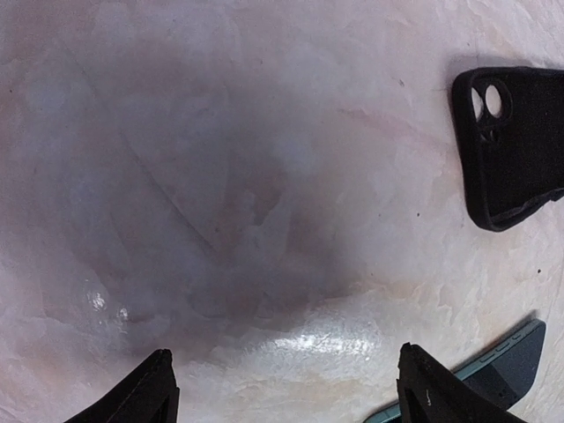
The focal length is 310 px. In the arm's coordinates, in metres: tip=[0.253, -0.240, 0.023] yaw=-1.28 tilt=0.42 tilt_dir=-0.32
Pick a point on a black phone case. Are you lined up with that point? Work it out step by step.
Black phone case: at (512, 152)
Going straight down, the gripper lands at: (274, 339)
Error right in the image ≈ 0.125 m
Error up in the image ≈ 0.073 m
Image right, in the arm's axes = (cos(yaw), sin(yaw)) = (cos(-1.28), sin(-1.28)) = (0.287, -0.958)
Image up, in the arm's axes = (-sin(yaw), cos(yaw)) = (0.958, 0.287)
Move = error right × image right + error up × image up = 0.125 × (0.287, -0.958) + 0.073 × (0.958, 0.287) = (0.106, -0.099) m
New position = tip + move = (0.253, -0.240) + (0.106, -0.099) = (0.359, -0.339) m
Length of the move = √(0.106² + (-0.099)²) = 0.145 m
Lined up (within 0.02 m)? 0.145 ≥ 0.02, so no
